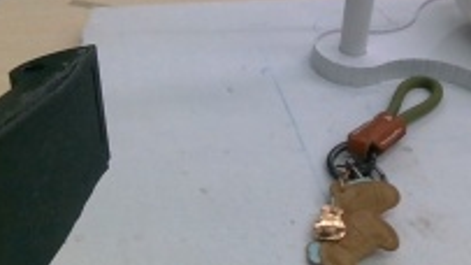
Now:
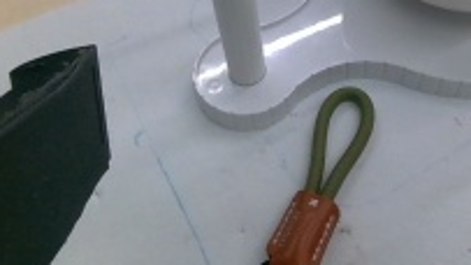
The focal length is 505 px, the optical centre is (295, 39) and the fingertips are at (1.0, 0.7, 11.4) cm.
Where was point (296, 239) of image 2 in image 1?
[372, 131]
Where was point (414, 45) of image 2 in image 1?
out of view
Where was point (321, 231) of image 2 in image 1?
[390, 132]
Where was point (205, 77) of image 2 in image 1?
[322, 44]
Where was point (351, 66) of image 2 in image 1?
[430, 64]
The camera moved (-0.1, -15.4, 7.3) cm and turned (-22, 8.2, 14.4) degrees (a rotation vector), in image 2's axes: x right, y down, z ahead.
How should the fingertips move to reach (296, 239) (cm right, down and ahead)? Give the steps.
Match in image 1: (372, 131)
Lens distortion: small
Without the rotation = (372, 131) rotated by (22, -8.2, -14.4) degrees = (295, -77)
Parallax in y = -77 - 239 = -316 px
Pixels from centre = -77 - 39 = -116 px
Depth = (focal length * move down - pixels from centre * move ahead) / parallax = (505 * (-15.4) - (-116) * 7.3) / (-316) = (-7777 - (-846.8)) / (-316) = -6930.2 / (-316) = 21.9 cm
Right of the camera = (x - centre x) * depth / focal length = (296 - 295) * 21.9 / 505 = 0.0 cm
Down from the camera = (y - centre y) * depth / focal length = (239 - 39) * 21.9 / 505 = 8.7 cm
From the fingertips = (right, down, depth) - fingertips = (0.0, 8.7, 21.9) - (1.0, 0.7, 11.4) = (-1.0, 8.0, 10.5) cm
Between the fingers? no
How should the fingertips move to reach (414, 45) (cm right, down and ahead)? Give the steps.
Match in image 1: out of view, so can't triangulate
Estimated depth ≈ 28.3 cm
Right of the camera = (x - centre x) * depth / focal length = (414 - 295) * 28.3 / 505 = 6.7 cm
Down from the camera = (y - centre y) * depth / focal length = (45 - 39) * 28.3 / 505 = 0.3 cm
From the fingertips = (right, down, depth) - fingertips = (6.7, 0.3, 28.3) - (1.0, 0.7, 11.4) = (5.7, -0.4, 16.9) cm
Between the fingers? no
